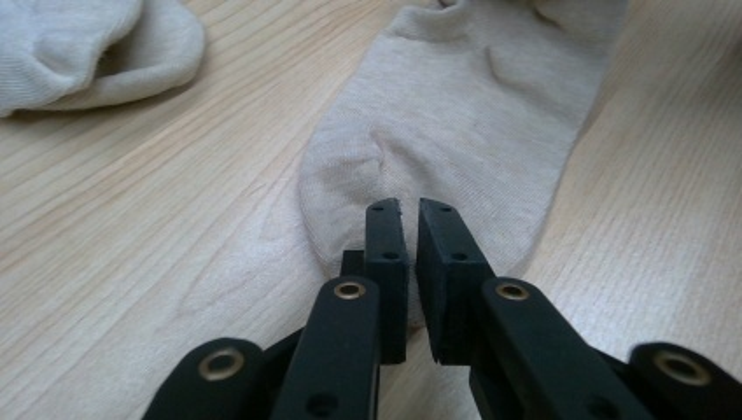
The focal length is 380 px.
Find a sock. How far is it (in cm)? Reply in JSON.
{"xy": [448, 126], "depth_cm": 13.5}
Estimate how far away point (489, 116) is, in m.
0.138
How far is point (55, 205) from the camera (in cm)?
12.0
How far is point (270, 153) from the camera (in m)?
0.132
